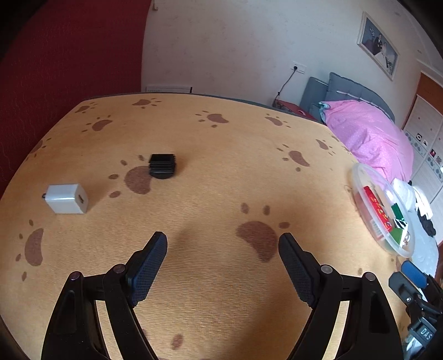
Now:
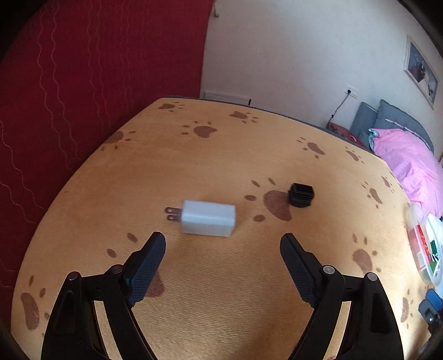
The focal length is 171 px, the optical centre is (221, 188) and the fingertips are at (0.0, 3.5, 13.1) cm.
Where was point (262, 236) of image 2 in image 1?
[113, 211]
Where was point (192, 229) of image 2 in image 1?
[57, 210]
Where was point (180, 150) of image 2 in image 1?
[75, 146]
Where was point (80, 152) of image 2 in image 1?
[12, 165]
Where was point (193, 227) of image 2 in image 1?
[56, 207]
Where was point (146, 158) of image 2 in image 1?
[51, 159]
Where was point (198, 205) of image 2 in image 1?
[55, 188]
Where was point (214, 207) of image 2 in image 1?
[63, 187]
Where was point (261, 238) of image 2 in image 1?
[112, 212]
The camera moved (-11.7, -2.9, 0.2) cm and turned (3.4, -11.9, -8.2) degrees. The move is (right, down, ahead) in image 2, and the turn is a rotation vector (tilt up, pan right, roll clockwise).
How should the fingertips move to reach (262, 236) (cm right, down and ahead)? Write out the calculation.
In image 1: (113, 211)
Lens distortion: too large to triangulate
Depth ≈ 15.8 cm
Right of the camera ≈ 3.9 cm
Down from the camera ≈ 4.7 cm
Offset = (right, down, depth) - fingertips = (3.9, 4.7, 15.8) - (0.0, 3.5, 13.1) = (3.9, 1.2, 2.7) cm
Between the fingers? no
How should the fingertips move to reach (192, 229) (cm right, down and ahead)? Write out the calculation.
In image 1: (57, 210)
Lens distortion: too large to triangulate
Depth ≈ 14.2 cm
Right of the camera ≈ -2.5 cm
Down from the camera ≈ 3.6 cm
Offset = (right, down, depth) - fingertips = (-2.5, 3.6, 14.2) - (0.0, 3.5, 13.1) = (-2.5, 0.1, 1.1) cm
Between the fingers? maybe
